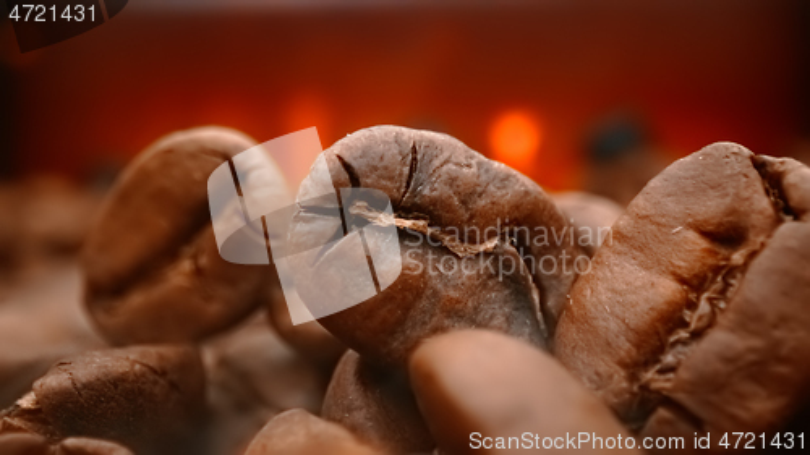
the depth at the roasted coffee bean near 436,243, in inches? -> 1.0
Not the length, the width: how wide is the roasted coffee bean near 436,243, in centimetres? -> 0.8
